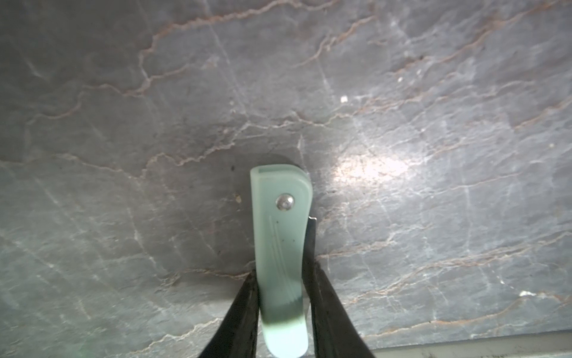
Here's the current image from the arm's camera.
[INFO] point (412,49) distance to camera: 2.5 inches
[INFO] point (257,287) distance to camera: 3.5 inches
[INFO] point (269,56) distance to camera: 2.5 inches
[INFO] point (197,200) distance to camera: 3.1 inches
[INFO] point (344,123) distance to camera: 2.8 inches
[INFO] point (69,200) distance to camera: 3.1 inches
